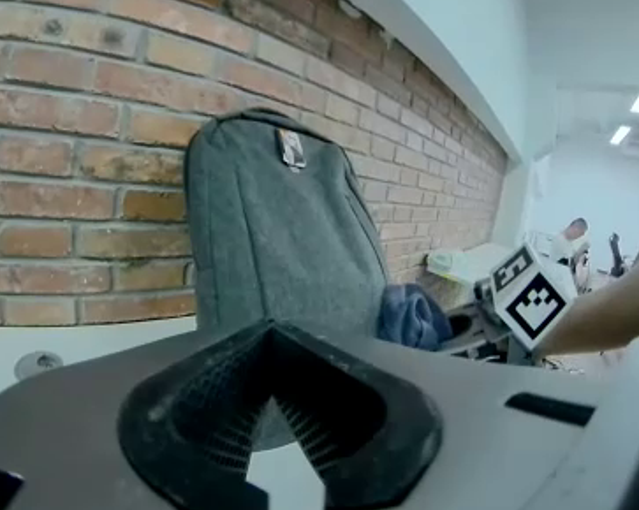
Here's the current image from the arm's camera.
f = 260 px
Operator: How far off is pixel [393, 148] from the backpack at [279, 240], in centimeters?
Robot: 57.9
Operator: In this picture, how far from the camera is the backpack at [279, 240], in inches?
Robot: 11.0
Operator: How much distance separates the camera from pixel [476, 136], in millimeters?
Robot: 1203
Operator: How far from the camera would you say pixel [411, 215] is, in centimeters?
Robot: 90.2
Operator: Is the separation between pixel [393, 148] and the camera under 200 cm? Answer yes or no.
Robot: Yes.
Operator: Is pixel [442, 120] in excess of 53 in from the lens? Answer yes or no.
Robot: No.
